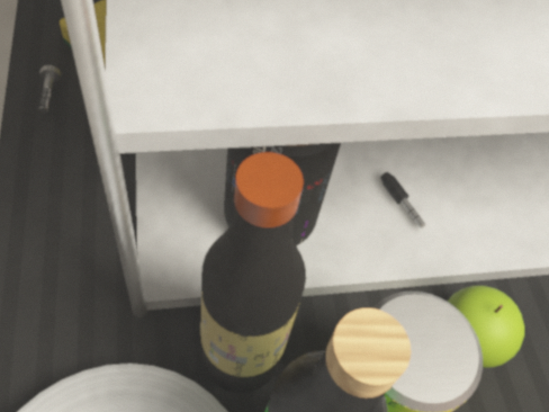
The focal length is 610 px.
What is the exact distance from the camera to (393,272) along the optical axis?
0.498 meters

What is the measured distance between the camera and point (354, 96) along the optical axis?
0.323m

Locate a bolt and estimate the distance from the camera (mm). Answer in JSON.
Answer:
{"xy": [50, 79], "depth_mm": 574}

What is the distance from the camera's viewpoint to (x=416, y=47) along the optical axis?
1.142 feet

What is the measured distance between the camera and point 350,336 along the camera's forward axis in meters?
0.237

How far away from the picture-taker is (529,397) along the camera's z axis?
47.1cm

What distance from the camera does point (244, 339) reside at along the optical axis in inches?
14.07

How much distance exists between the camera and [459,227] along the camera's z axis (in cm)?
52.8

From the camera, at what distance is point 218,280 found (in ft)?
1.077
